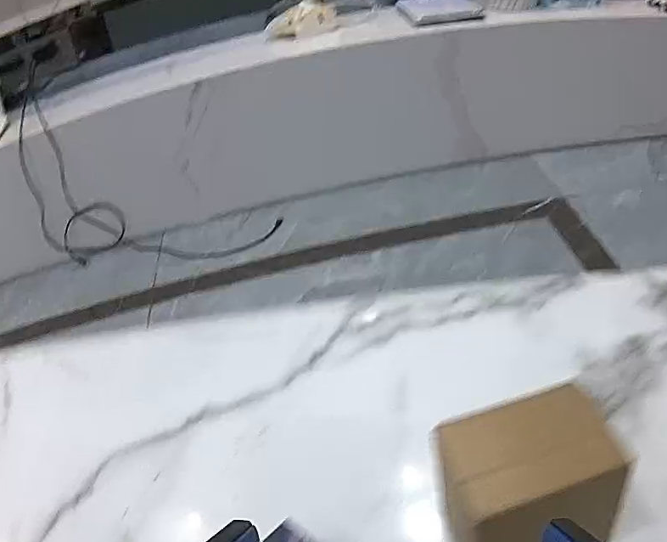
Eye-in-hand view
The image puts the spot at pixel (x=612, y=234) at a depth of 105.5 cm.
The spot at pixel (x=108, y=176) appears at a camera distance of 122.6 cm.
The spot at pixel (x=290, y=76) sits 117.4 cm from the camera.
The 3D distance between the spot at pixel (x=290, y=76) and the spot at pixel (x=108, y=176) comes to 41.1 cm.
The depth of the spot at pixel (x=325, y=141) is 125.9 cm.
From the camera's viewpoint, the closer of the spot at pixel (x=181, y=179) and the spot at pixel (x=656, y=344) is the spot at pixel (x=656, y=344).
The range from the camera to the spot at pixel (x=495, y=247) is 107.4 cm.
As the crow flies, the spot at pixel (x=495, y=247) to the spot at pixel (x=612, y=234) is 21.8 cm.
